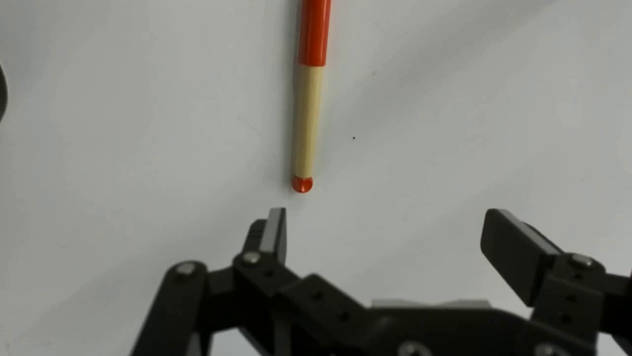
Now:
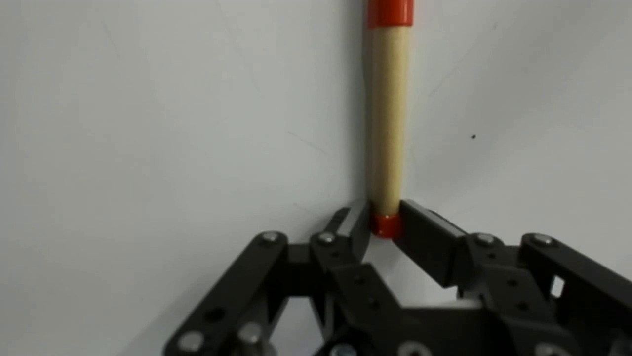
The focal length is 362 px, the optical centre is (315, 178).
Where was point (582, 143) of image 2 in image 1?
[418, 153]
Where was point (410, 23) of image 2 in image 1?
[323, 65]
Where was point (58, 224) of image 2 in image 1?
[63, 153]
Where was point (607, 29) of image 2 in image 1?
[439, 88]
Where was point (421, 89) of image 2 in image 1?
[326, 104]
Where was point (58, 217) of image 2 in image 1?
[64, 148]
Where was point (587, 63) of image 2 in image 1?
[426, 106]
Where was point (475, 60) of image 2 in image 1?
[361, 92]
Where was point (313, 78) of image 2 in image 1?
[259, 85]
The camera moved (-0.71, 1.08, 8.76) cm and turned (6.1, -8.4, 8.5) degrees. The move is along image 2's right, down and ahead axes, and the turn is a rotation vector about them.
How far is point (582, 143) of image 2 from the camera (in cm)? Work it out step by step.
Same point in image 1: (418, 153)
Lens distortion: small
With the camera's turn undone = (418, 153) rotated by (-6.1, 8.4, -8.5) degrees = (475, 171)
Parallax in x = 475 - 582 = -107 px
Pixels from centre = 475 - 315 = 160 px
Depth = (focal length * move right - pixels from centre * move ahead) / parallax = (362 * (-0.71) - 160 * 8.76) / (-107) = (-257.02 - 1401.6) / (-107) = -1658.62 / (-107) = 15.5 cm
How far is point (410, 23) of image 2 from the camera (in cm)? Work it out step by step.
Same point in image 1: (323, 65)
Lens distortion: small
With the camera's turn undone = (323, 65) rotated by (-6.1, 8.4, -8.5) degrees = (362, 101)
Parallax in y = 101 - 23 = 78 px
Pixels from centre = 101 - 178 = -77 px
Depth = (focal length * move down - pixels from centre * move ahead) / parallax = (362 * 1.08 - (-77) * 8.76) / 78 = (390.96 - (-674.52)) / 78 = 1065.48 / 78 = 13.7 cm
